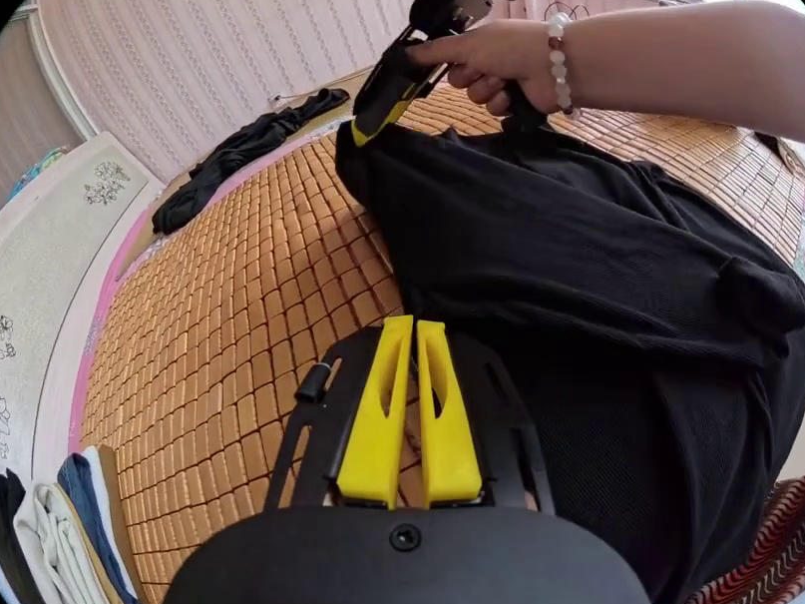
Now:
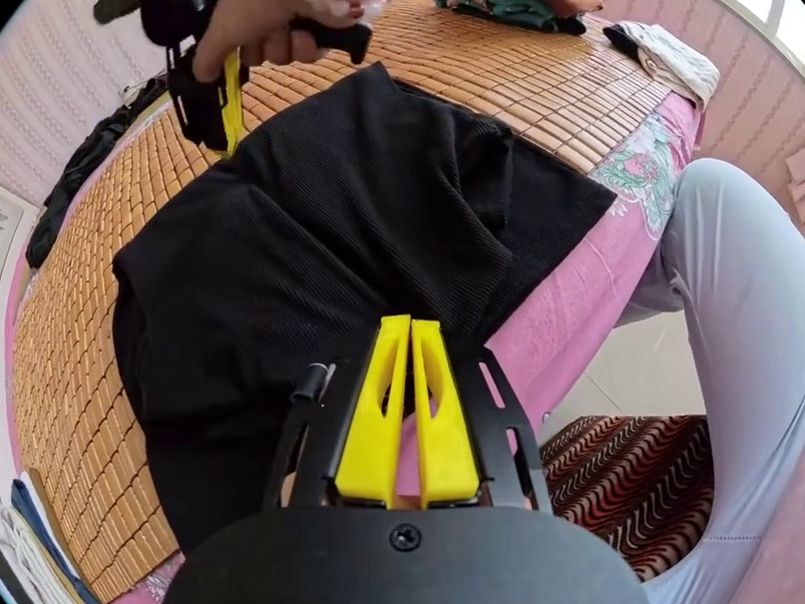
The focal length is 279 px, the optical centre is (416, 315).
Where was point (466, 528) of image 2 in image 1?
on the gripper
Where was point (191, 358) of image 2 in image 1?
[596, 379]
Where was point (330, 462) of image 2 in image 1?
on the gripper
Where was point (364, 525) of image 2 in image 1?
on the gripper
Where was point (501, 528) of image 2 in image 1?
on the gripper
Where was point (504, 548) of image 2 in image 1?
on the gripper
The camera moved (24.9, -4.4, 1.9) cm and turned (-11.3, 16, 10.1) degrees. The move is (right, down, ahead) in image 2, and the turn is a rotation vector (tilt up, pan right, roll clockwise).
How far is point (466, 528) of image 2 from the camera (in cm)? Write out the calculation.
Match in image 1: it moves with the camera, so can't triangulate
Estimated depth ≈ 4.6 cm
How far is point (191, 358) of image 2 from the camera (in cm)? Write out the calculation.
Match in image 1: (596, 379)
Lens distortion: too large to triangulate
Estimated depth ≈ 17.5 cm
